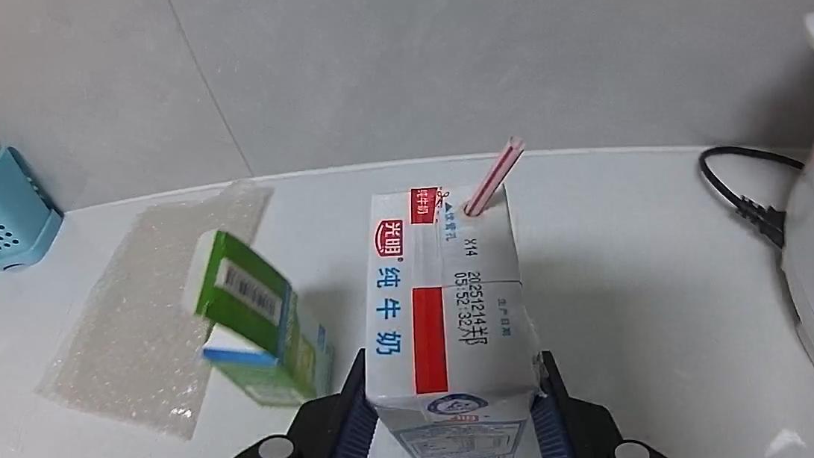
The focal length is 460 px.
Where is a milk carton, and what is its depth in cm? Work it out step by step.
Position in the image: (449, 346)
Edges: (366, 327), (530, 327)
Apparent size = 530 - 366 = 164 px
Actual size ≈ 3.9 cm
Distance from the camera = focal length × actual size / apparent size = 460 × 3.9 / 164 = 10.9 cm
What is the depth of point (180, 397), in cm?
26.9
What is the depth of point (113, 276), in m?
0.35
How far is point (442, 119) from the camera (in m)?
0.35
